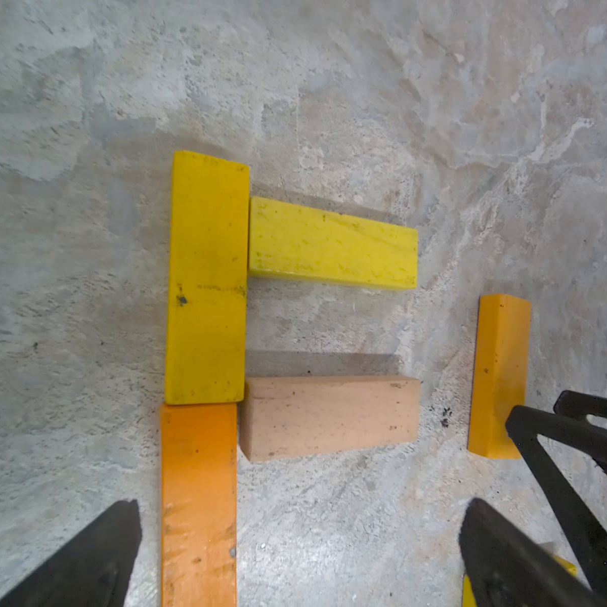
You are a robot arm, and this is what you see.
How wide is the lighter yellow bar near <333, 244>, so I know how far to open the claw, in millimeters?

Approximately 29 mm.

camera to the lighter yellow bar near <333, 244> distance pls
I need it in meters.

It's 0.150 m away.

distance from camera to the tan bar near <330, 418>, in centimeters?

Close to 14.7 cm.

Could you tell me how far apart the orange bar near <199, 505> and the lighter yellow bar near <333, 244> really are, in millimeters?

About 111 mm.

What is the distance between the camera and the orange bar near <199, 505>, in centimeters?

I'd estimate 12.7 cm.

